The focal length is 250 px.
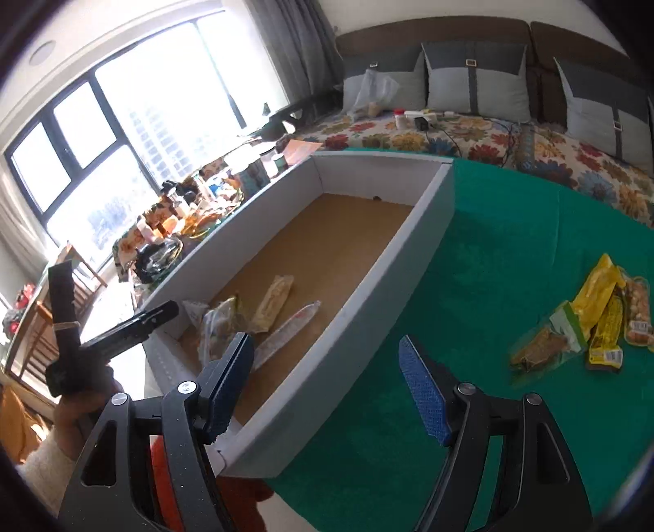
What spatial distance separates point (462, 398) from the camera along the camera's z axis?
2.50 inches

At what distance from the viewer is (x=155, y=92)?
70.98 inches

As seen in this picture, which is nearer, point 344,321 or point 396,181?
point 344,321

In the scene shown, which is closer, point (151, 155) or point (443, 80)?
point (443, 80)

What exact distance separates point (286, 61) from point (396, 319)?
1.868m

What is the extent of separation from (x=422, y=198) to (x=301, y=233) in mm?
261

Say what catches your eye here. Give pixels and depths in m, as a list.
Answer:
- green bed cover [511, 254]: 0.300 m

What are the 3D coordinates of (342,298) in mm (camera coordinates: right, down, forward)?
(27, 40, 354)

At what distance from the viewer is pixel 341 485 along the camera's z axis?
0.186 metres

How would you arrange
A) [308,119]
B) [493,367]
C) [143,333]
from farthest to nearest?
[308,119] → [493,367] → [143,333]

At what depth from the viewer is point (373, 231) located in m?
0.430

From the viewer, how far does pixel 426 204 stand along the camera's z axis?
0.285 meters

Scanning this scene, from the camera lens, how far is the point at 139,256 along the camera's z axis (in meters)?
0.655

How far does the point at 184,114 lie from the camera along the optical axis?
220.7 centimetres

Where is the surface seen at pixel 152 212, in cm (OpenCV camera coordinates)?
(-85.9, -29.3, 102.9)

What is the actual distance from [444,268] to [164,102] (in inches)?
125.01

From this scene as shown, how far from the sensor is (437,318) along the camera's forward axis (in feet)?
0.934

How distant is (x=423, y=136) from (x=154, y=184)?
277.7 cm
